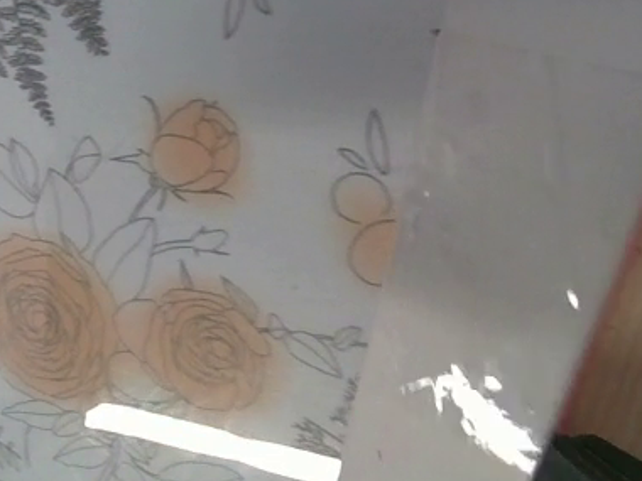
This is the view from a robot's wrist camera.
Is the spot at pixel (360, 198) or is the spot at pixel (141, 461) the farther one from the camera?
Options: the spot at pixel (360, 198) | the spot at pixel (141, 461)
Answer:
the spot at pixel (141, 461)
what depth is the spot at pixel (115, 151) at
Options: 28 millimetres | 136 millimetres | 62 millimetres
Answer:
136 millimetres
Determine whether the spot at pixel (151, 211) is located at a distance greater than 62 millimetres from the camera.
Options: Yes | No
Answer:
Yes
